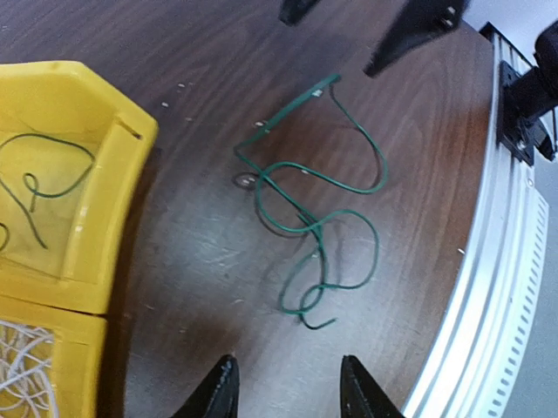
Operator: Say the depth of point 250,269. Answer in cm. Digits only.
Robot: 18.3
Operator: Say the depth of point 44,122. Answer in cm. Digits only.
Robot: 15.1
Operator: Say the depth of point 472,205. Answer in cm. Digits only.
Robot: 24.0
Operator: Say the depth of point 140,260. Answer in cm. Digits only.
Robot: 16.9
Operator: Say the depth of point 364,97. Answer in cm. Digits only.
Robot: 24.4
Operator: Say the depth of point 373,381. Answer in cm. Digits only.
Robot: 7.2
